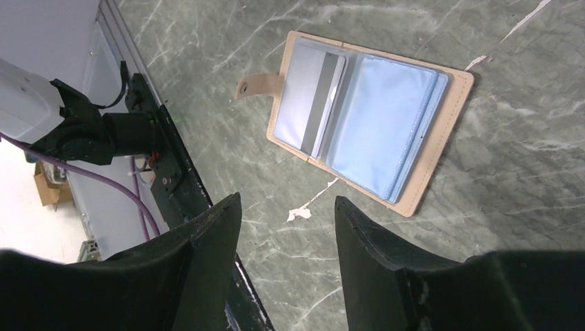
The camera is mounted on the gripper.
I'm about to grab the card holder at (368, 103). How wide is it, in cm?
about 10.2 centimetres
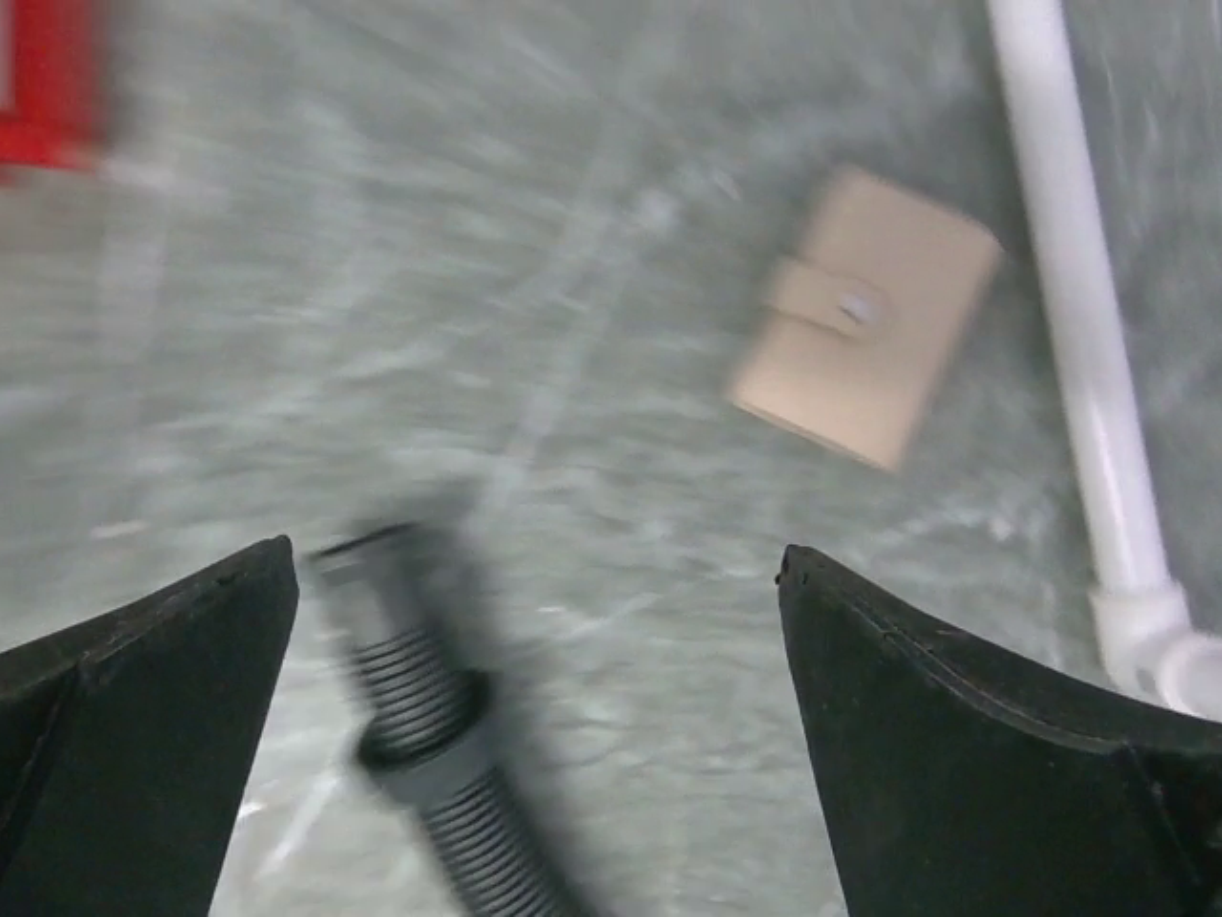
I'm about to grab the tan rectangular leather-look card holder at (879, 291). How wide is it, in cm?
about 8.1 centimetres
